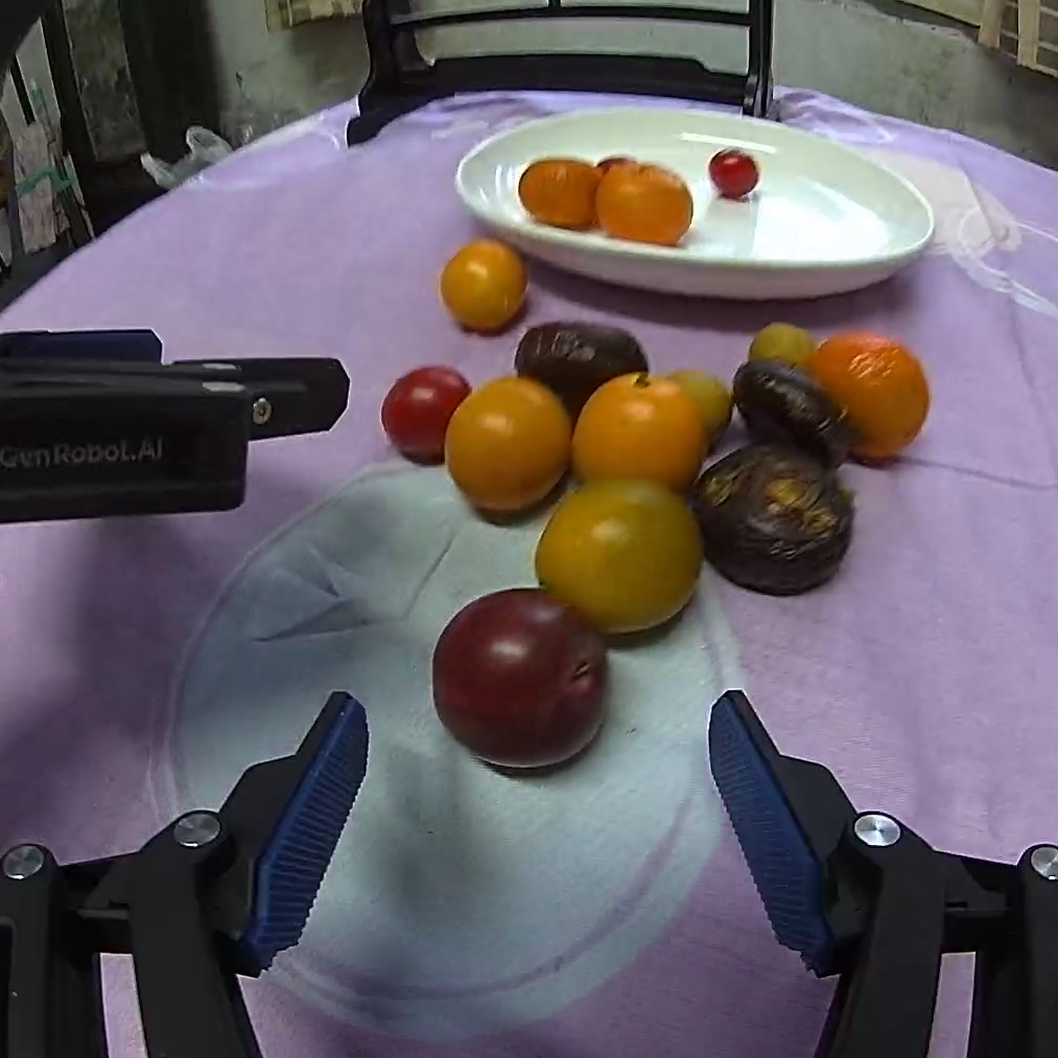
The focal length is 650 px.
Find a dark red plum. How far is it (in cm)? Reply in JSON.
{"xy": [519, 676], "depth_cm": 12.6}
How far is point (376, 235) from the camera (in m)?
0.330
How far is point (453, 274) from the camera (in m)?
0.243
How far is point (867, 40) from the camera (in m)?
0.696
